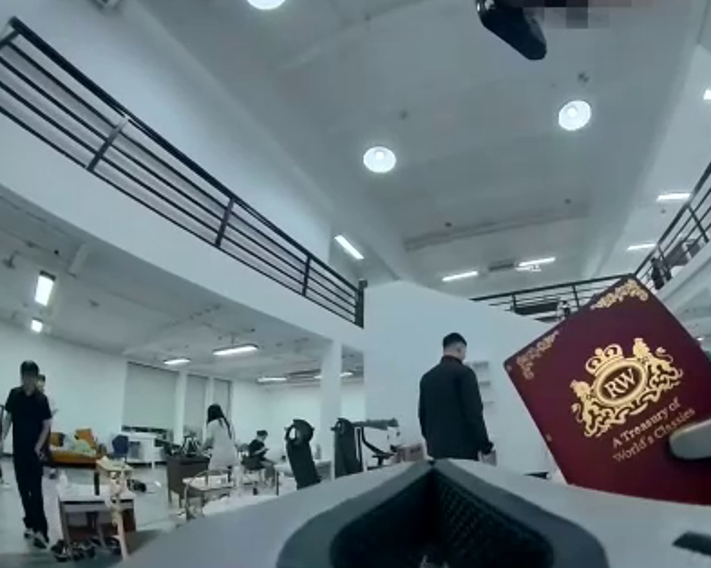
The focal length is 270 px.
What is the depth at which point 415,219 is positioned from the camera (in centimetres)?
695.9

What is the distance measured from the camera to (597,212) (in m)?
5.367

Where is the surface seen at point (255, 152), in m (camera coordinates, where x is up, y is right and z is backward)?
(1.968, -1.533, -4.081)

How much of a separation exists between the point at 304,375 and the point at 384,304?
11.300 ft

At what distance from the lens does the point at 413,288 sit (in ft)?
16.380

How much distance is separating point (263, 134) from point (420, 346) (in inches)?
161.71

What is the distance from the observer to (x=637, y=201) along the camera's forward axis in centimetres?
400.1

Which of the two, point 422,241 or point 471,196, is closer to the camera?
point 471,196

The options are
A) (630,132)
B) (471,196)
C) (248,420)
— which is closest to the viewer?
(630,132)

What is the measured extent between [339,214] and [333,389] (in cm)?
329.4

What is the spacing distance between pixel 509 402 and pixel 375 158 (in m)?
4.362

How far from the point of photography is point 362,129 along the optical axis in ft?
16.350

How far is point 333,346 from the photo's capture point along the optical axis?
4350 millimetres

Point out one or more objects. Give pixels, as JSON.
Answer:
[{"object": "book", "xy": [630, 402]}]

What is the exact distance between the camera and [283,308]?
3.614 m

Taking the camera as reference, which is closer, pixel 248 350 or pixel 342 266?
pixel 248 350

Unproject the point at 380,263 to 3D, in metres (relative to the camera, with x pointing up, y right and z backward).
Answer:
(0.552, 0.647, -7.213)

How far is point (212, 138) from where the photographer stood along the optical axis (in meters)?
3.382
